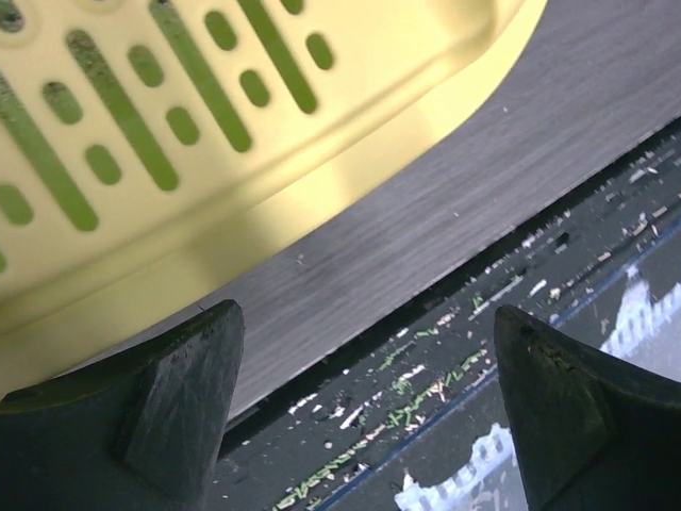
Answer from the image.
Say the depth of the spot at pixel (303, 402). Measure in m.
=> I'd estimate 0.205 metres.
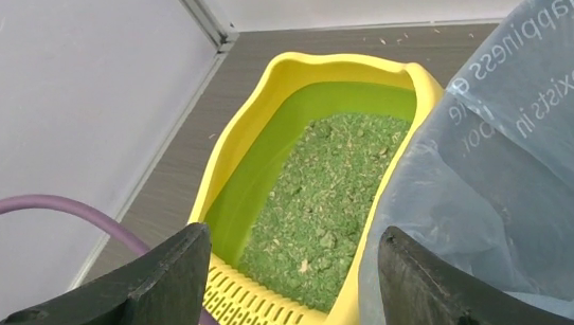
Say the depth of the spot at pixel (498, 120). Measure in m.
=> I'd estimate 0.231 metres.
